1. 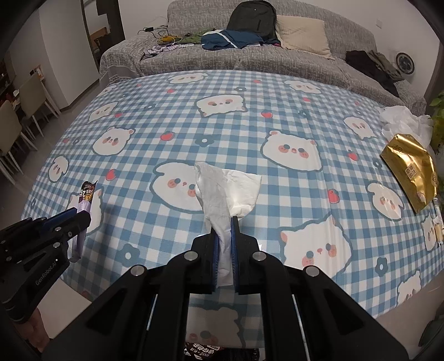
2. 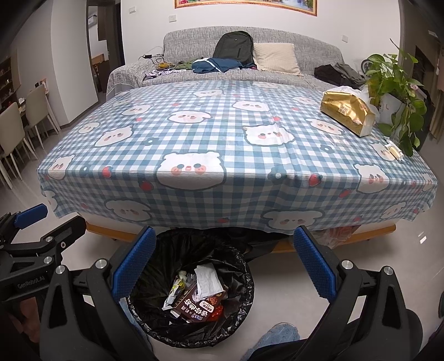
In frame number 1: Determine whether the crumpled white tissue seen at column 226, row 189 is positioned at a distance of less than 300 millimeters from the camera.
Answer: Yes.
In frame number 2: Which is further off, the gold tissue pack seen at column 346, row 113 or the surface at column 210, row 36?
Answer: surface at column 210, row 36
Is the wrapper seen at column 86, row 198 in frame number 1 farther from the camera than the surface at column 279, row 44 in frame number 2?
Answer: No.
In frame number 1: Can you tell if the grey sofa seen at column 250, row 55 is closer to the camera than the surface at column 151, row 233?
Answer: No.
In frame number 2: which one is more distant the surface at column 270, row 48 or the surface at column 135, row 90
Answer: surface at column 270, row 48
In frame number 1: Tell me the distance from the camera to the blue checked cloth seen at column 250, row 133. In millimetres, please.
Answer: 275
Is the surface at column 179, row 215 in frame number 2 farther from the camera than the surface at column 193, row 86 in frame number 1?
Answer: No.
